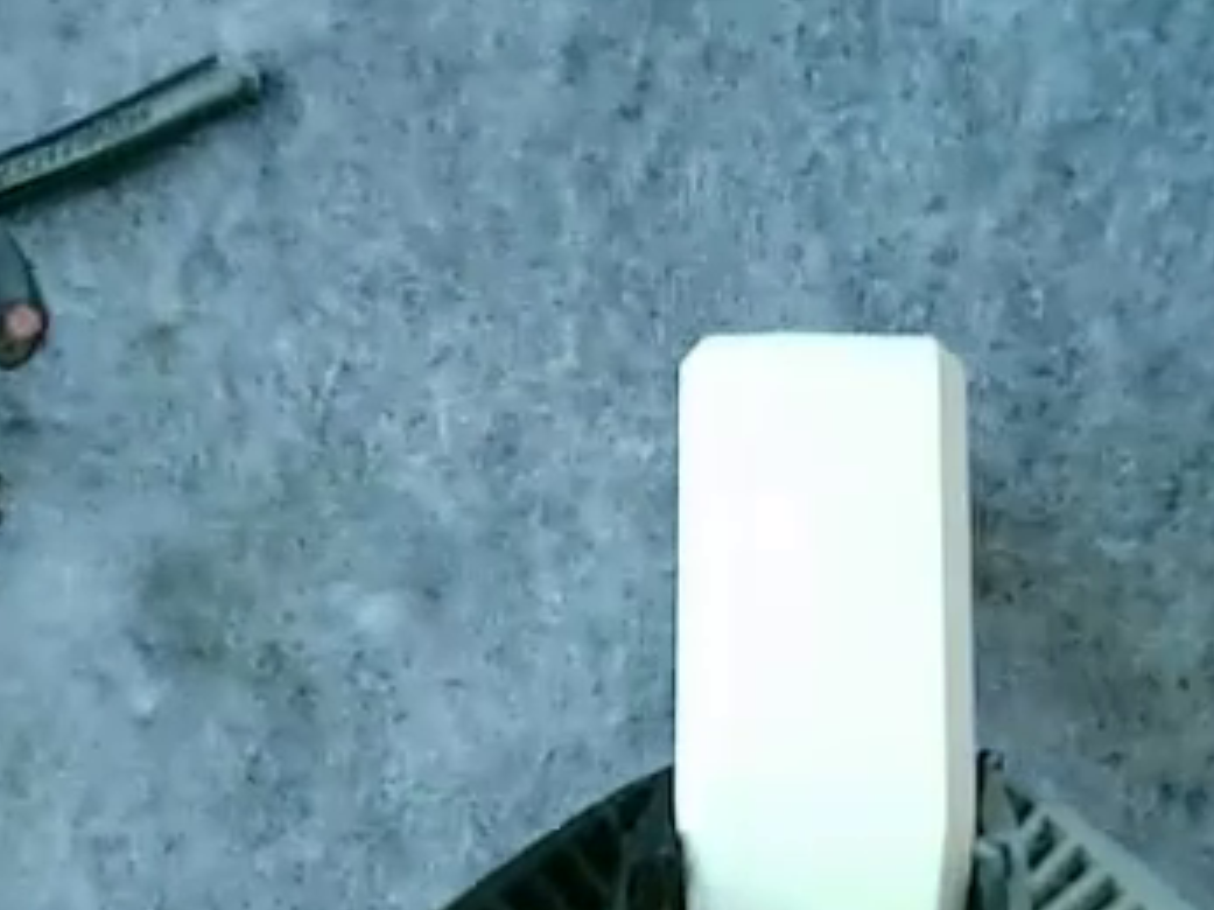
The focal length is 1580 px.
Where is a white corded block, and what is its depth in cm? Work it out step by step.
Position in the image: (823, 778)
Endpoints: (676, 729), (970, 729)
Size in pixels = 970 - 676 = 294 px
Physical size ≈ 2.2 cm
Depth = focal length * physical size / size in pixels = 1580 * 2.2 / 294 = 11.8 cm
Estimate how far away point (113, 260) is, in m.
0.155
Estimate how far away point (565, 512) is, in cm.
15.2
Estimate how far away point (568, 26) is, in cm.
13.9
